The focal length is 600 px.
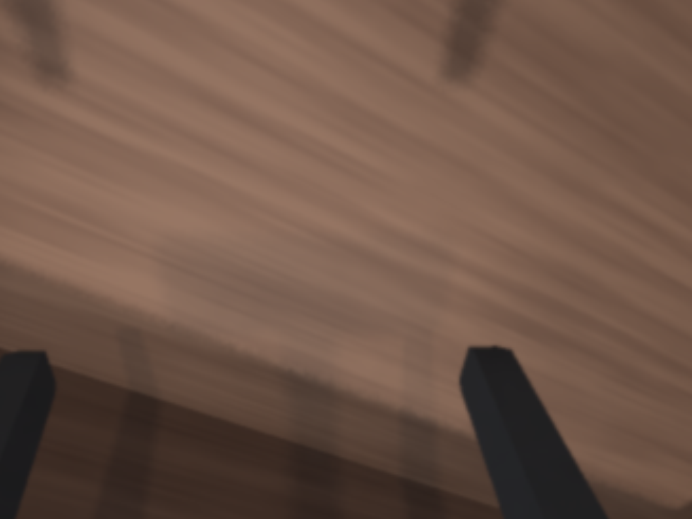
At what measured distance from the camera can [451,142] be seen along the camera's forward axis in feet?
0.43

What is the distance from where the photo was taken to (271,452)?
181 mm

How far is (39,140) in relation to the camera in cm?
11.8

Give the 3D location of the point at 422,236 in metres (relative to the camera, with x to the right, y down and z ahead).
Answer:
(0.017, -0.005, 0.146)

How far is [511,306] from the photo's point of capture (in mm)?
163

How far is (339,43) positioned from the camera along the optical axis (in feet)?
0.38

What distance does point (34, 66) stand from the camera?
0.358 ft

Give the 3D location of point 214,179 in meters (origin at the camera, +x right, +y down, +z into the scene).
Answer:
(-0.029, -0.017, 0.129)

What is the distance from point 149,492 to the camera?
14.7 cm

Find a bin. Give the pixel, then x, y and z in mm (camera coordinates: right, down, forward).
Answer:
(293, 174), at (-12, -18, 131)

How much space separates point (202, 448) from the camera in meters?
0.17
